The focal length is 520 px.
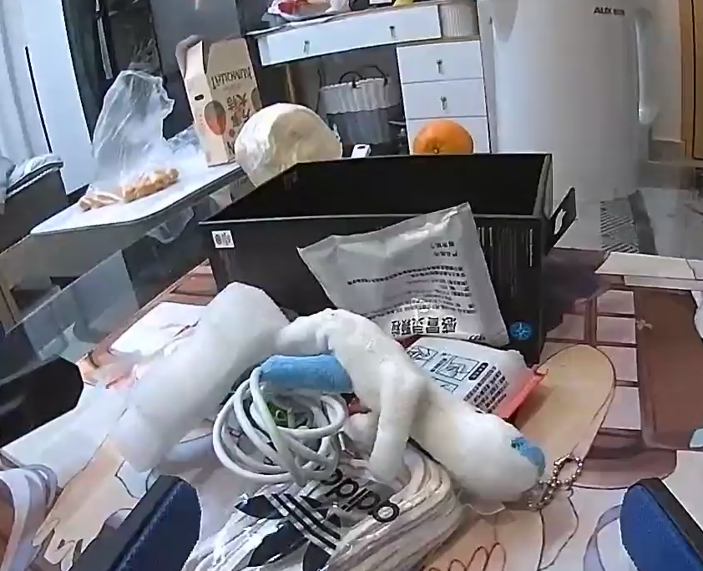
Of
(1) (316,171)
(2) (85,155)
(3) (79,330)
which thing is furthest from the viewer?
(2) (85,155)

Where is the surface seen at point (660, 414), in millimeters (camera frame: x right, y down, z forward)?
(129, 52, 182)

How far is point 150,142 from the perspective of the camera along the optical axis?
1.263 metres

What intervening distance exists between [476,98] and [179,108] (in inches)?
44.38

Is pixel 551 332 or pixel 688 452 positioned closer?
pixel 688 452

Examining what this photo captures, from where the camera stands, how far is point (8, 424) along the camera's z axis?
125 millimetres

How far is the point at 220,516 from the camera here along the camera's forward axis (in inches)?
7.09

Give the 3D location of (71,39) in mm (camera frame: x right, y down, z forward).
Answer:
(-1738, -1528, 2532)

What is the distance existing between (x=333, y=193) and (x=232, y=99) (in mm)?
1086

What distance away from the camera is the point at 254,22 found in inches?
85.25

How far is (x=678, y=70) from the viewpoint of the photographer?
1829mm

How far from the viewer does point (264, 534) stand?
142 millimetres

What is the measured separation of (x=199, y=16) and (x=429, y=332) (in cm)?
243.2

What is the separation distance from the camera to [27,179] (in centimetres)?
166.0

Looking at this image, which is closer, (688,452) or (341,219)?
(688,452)

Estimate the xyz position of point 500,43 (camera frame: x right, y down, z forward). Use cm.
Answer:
(13.0, -22.7, 42.2)

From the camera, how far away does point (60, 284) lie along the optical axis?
1.289 m

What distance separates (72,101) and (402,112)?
213.9 cm

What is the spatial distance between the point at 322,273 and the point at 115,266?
34.5 centimetres

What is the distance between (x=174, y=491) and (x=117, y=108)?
128.4 centimetres

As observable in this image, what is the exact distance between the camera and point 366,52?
2225mm

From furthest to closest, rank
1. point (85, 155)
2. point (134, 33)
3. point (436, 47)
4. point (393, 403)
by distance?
1. point (85, 155)
2. point (134, 33)
3. point (436, 47)
4. point (393, 403)
